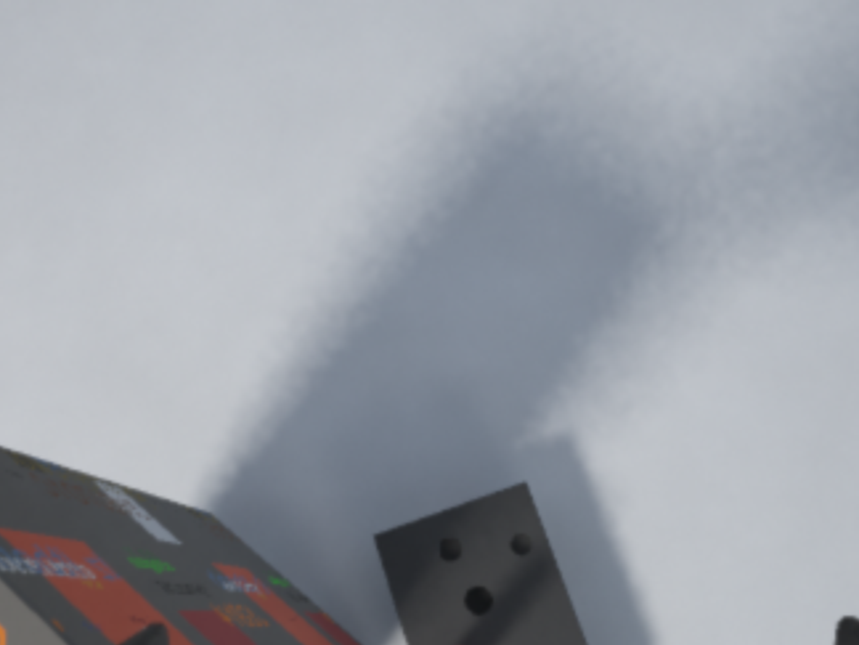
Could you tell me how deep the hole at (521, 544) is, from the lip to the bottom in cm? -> Around 0.5cm.
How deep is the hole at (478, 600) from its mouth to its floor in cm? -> Around 1.0cm.
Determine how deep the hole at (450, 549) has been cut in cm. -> Around 0.5cm.
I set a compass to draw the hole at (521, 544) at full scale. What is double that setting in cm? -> Around 0.8cm.
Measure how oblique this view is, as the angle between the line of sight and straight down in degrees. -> Around 18 degrees.
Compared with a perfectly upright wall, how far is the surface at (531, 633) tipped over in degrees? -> Around 90 degrees.
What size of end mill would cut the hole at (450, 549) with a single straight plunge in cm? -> Around 0.9cm.
